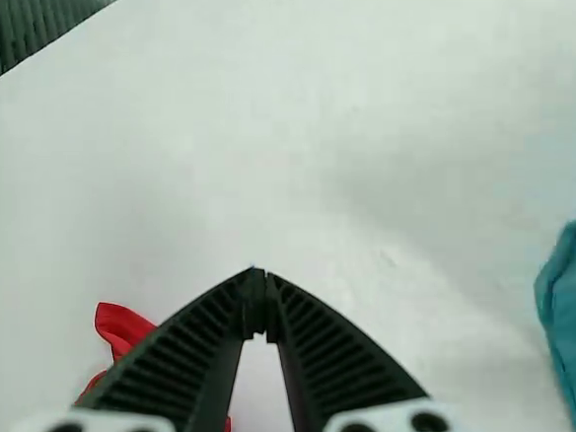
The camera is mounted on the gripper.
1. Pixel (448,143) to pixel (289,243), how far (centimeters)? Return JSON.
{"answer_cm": 12.2}
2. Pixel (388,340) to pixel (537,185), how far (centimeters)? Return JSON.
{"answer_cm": 12.8}
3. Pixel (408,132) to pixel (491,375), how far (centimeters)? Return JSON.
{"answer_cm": 15.4}
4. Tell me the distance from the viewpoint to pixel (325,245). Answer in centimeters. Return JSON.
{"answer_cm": 30.0}
